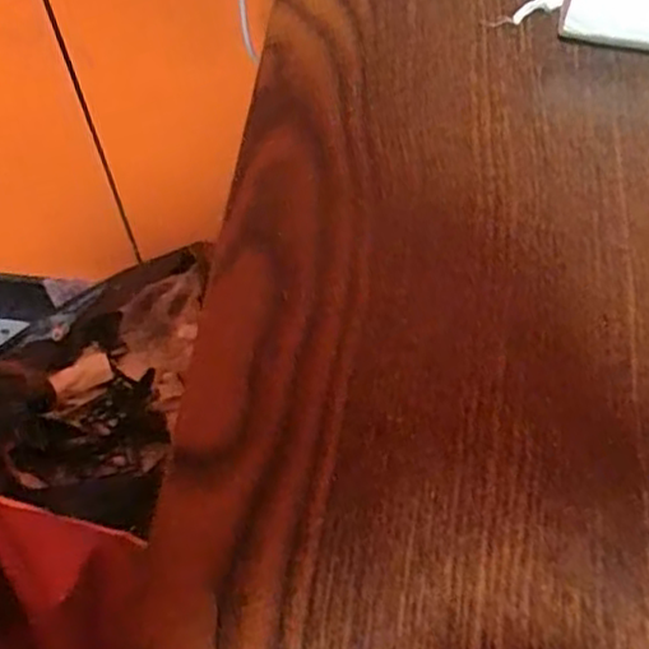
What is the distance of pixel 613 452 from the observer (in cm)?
21.6

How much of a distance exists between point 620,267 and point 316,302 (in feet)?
0.292

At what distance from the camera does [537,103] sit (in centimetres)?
26.6

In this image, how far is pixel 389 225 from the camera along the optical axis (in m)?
0.245

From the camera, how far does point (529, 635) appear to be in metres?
0.197

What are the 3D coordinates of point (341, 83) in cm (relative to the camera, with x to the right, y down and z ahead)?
(0.6, -8.2, 27.0)

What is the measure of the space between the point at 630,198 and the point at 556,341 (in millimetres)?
56

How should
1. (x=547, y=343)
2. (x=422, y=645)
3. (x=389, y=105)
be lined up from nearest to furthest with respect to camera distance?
1. (x=422, y=645)
2. (x=547, y=343)
3. (x=389, y=105)

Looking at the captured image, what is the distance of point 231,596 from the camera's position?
0.657 feet

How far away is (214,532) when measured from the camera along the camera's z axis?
8.14 inches

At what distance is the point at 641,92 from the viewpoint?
0.268 meters

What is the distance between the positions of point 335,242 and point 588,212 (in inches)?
3.05

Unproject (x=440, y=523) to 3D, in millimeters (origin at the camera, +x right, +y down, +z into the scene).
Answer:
(29, 49, 208)

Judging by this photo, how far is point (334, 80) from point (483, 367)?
0.367 ft

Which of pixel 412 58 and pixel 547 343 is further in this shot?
pixel 412 58

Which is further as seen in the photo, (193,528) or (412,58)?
(412,58)

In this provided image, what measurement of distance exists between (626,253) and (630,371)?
0.038 meters

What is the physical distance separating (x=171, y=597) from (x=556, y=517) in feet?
0.316

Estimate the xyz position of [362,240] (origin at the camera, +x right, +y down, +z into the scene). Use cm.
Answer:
(1.1, -2.5, 24.3)

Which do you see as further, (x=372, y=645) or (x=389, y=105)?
(x=389, y=105)

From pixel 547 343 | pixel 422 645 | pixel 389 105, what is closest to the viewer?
pixel 422 645

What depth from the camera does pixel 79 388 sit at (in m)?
0.770

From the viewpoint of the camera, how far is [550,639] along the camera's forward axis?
19.7 cm
